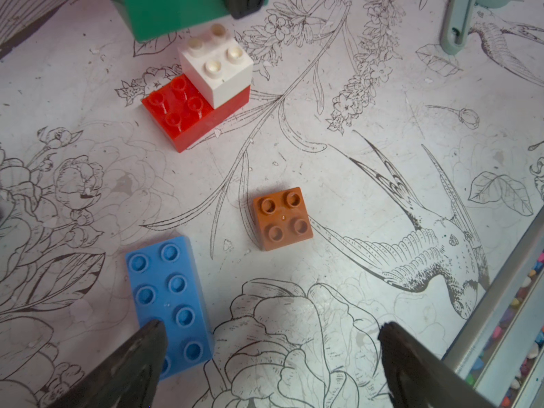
how far do I still have to push forward to be even with the white brick seen at (219,68)
[A] 6.0 cm
[B] 9.0 cm
[C] 20.3 cm
[D] 13.5 cm
B
Which direction along each gripper axis, and how far, to get the fingertips on the pale teal dustpan handle seen at (456,29)?
[A] 17.9 cm right, 12.8 cm up, 21.4 cm forward
[B] 17.9 cm left, 12.8 cm down, 21.4 cm forward
[C] 17.9 cm right, 12.8 cm down, 21.4 cm forward
[D] 17.9 cm left, 12.8 cm up, 21.4 cm forward
A
Is the separation between the long blue brick seen at (166,297) and the tool tip below 3 cm?
[A] No
[B] Yes
A
am I lined up on the long red brick seen at (183,111) to within 4 cm
[A] No
[B] Yes
A
From the jaws, how far left or right is the brown brick seen at (283,218)?
0.5 cm right
side-to-side offset of the metal rail seen at (524,267) from fingertips
[A] 20.9 cm right
[B] 20.9 cm left
A
